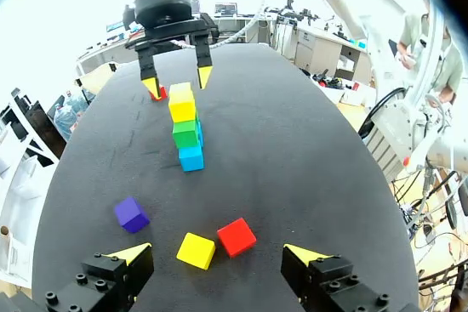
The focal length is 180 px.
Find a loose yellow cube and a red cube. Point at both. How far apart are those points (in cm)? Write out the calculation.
Loose yellow cube: at (196, 250), depth ≈ 17.2 cm
Red cube: at (236, 236), depth ≈ 17.8 cm
Offset in the image plane ≈ 4.3 cm
Depth offset = 17.8 − 17.2 = 0.6 cm
Total distance = √(offset in the image plane² + depth offset²) = √(4.3² + 0.6²) = 4.3 cm
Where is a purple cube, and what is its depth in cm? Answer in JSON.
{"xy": [131, 215], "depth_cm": 19.6}
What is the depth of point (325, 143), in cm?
27.6
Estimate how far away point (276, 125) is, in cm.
30.4
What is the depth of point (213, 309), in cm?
16.0
